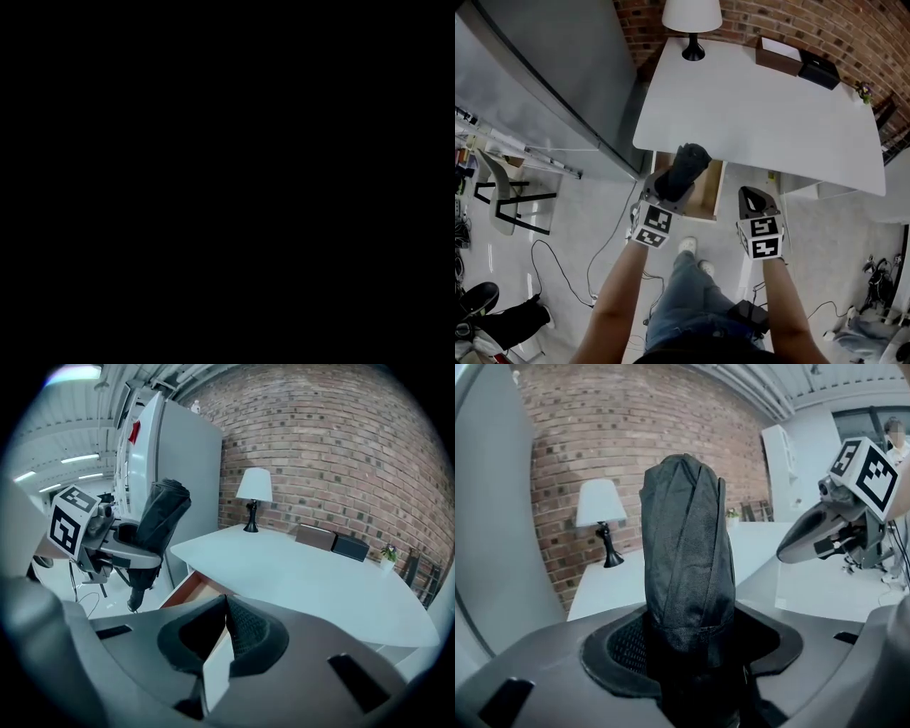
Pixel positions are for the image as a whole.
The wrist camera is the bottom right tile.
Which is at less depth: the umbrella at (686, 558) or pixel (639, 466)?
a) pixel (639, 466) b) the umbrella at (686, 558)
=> b
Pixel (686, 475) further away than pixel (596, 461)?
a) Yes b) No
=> b
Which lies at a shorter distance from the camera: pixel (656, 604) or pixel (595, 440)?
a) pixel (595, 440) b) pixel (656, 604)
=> b
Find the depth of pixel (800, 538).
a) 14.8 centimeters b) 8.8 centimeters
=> a
